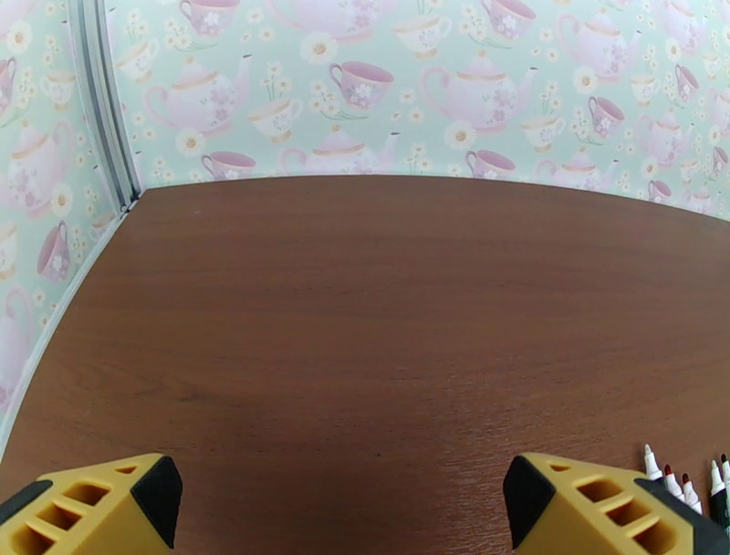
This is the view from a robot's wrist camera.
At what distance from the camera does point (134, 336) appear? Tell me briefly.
Point (134, 336) appears at a camera distance of 24.2 cm.
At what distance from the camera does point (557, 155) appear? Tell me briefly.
Point (557, 155) appears at a camera distance of 41.3 cm.
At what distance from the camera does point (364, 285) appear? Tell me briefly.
Point (364, 285) appears at a camera distance of 27.9 cm.
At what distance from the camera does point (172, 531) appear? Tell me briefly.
Point (172, 531) appears at a camera distance of 7.8 cm.
